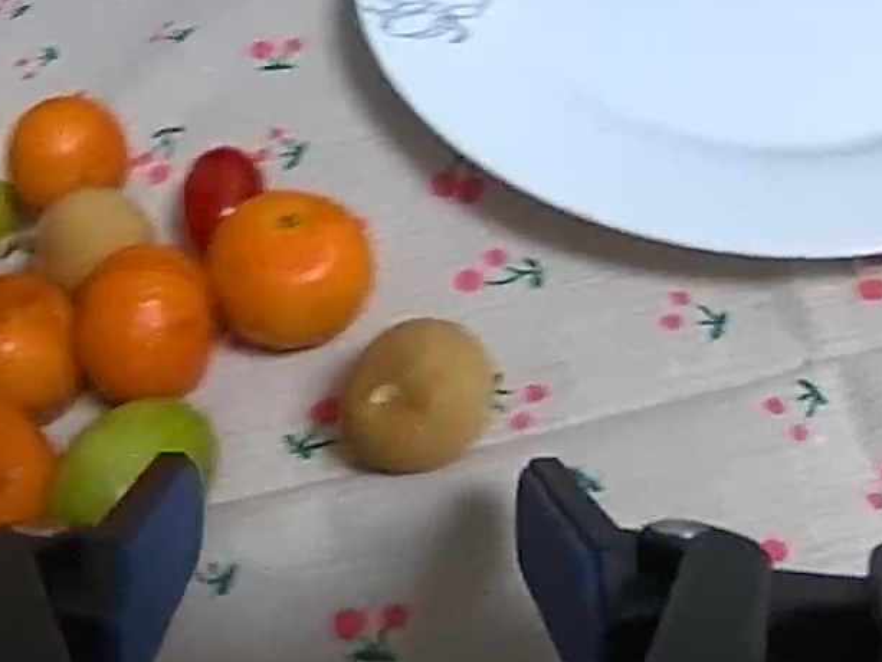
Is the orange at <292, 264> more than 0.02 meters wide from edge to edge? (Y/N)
Y
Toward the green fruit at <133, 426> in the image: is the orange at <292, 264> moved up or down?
down
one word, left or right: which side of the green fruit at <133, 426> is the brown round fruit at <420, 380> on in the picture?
right
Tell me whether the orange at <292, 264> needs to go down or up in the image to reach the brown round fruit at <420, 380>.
down
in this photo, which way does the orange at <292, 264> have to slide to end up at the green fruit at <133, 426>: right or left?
left
